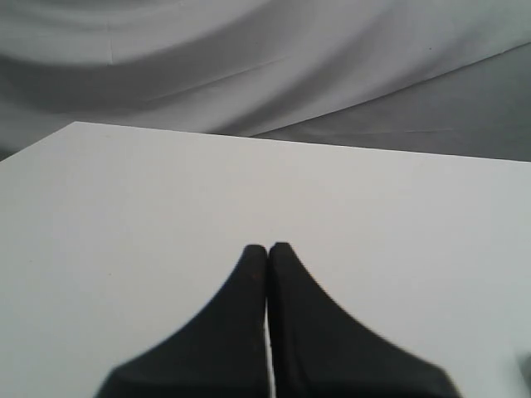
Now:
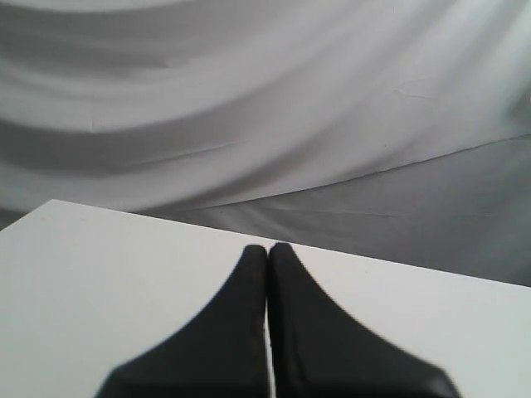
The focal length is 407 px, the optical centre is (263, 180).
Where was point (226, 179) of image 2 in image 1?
[256, 105]
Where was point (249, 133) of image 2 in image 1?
[276, 50]
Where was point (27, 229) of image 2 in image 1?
[51, 146]
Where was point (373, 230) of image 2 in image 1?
[419, 148]
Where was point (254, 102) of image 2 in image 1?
[279, 12]
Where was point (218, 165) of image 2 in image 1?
[246, 90]
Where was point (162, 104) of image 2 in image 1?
[180, 24]
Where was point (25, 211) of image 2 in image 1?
hidden
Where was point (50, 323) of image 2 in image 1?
[78, 222]
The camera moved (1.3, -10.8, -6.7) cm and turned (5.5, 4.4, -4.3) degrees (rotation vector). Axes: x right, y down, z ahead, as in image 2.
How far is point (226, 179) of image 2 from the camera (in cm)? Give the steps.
In image 1: (256, 105)
Lens distortion: small
With the camera's turn undone = (256, 105) rotated by (-5.5, -4.4, 4.3) degrees = (229, 143)
Shift in y = 143 - 179 = -36 px
Pixels from centre = 143 - 180 = -37 px
Depth = (focal length × move down - pixels from centre × move ahead) / shift = (407 × (-10.8) - (-37) × (-6.7)) / (-36) = (-4395.6 - 247.9) / (-36) = -4643.5 / (-36) = 129.0 cm
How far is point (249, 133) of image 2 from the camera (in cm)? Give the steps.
In image 1: (276, 50)
Lens distortion: small
With the camera's turn undone = (276, 50) rotated by (-5.5, -4.4, 4.3) degrees = (253, 92)
Shift in y = 92 - 133 = -41 px
Pixels from centre = 92 - 180 = -88 px
Depth = (focal length × move down - pixels from centre × move ahead) / shift = (407 × (-10.8) - (-88) × (-6.7)) / (-41) = (-4395.6 - 589.6) / (-41) = -4985.2 / (-41) = 121.6 cm
